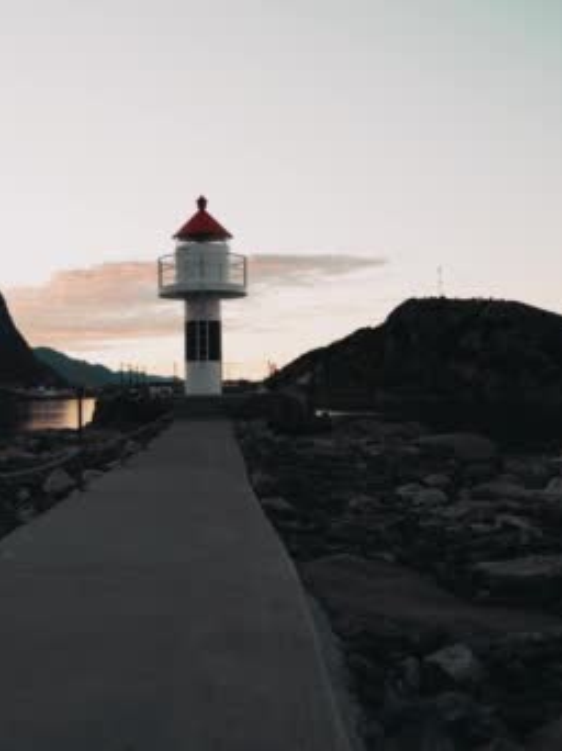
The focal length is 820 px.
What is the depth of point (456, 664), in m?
5.129
